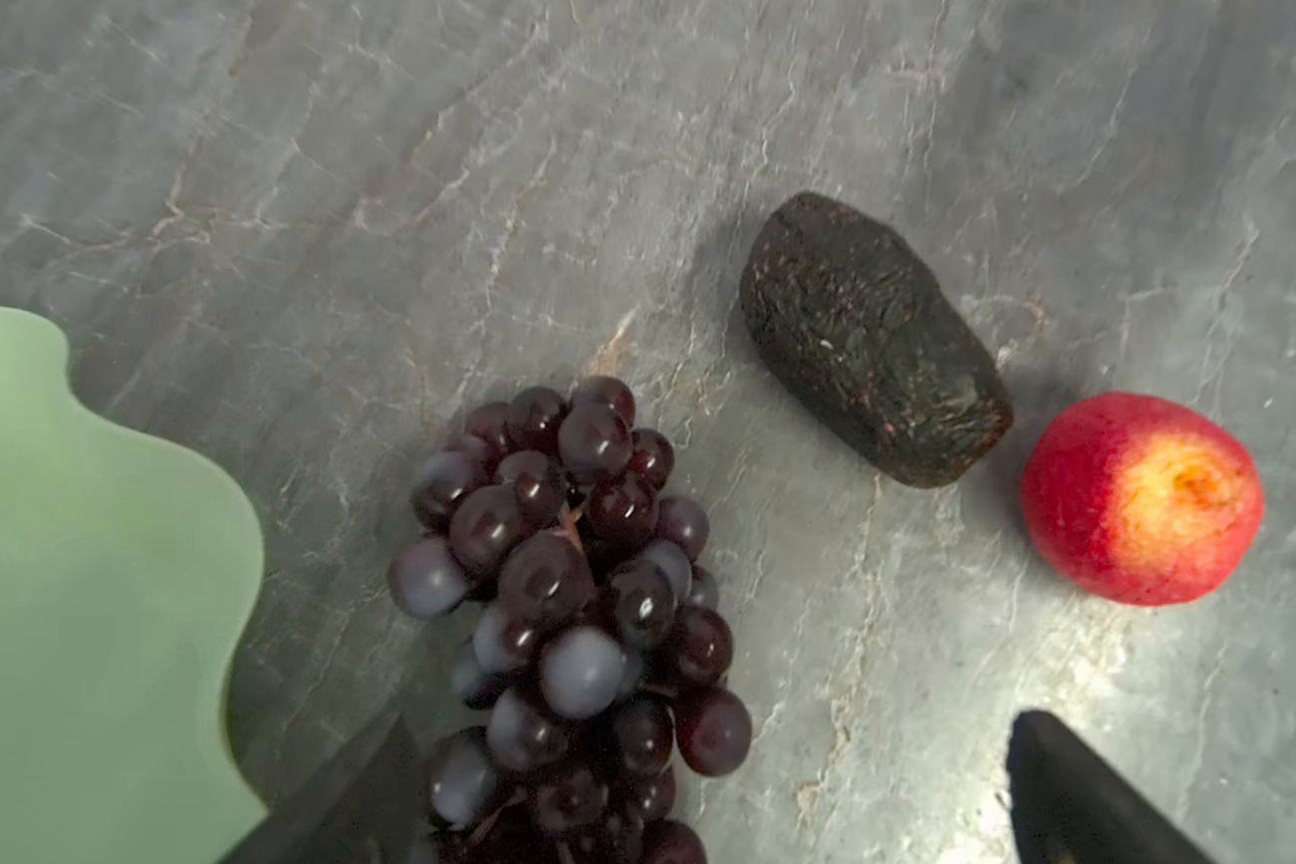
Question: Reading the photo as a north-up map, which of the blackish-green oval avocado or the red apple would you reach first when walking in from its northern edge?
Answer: the blackish-green oval avocado

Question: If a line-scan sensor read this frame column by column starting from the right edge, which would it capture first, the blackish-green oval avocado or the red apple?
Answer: the red apple

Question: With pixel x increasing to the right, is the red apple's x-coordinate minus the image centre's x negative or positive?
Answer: positive

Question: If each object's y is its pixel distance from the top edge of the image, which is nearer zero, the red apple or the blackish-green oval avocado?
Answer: the blackish-green oval avocado

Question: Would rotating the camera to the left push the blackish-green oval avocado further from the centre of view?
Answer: yes

